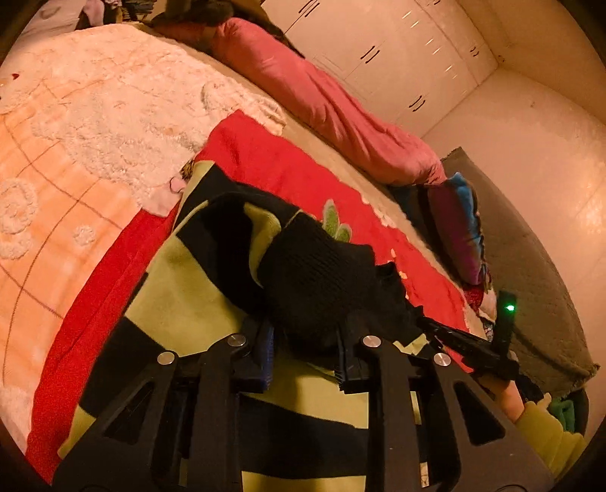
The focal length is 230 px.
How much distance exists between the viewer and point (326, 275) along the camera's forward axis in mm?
95

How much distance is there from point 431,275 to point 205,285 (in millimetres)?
584

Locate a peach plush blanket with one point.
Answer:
[76,133]

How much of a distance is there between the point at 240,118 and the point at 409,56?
2585 millimetres

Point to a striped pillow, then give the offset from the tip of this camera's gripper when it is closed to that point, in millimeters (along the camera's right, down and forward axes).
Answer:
[458,227], offset (556, -83, 567)

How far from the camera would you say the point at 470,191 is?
0.621 m

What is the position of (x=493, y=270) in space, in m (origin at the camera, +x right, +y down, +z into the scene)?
(1.230, 0.192, 1.127)

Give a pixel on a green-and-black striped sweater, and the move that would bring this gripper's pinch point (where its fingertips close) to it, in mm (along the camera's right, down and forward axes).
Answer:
(189,295), offset (-55, -8, -28)

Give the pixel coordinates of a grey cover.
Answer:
(530, 265)

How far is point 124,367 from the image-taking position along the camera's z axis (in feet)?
0.226

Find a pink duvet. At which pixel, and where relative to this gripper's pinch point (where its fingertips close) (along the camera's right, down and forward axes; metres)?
(341, 110), offset (0.116, -0.430, 0.489)

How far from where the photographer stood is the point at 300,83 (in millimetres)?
575

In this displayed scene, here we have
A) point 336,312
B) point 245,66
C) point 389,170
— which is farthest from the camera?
point 389,170

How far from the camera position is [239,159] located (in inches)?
9.15

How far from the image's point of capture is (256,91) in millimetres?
547

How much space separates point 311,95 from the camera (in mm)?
584

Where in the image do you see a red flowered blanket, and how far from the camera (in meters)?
(295, 178), 0.320 meters

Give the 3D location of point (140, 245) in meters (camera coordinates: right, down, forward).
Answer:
(-0.111, 0.003, 0.132)

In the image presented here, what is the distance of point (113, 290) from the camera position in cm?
10.3

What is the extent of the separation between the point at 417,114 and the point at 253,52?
247.0cm

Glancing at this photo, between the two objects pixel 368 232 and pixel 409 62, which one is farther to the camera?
pixel 409 62

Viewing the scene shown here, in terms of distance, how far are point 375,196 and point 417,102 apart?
93.92 inches

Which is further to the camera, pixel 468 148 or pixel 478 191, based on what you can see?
pixel 468 148
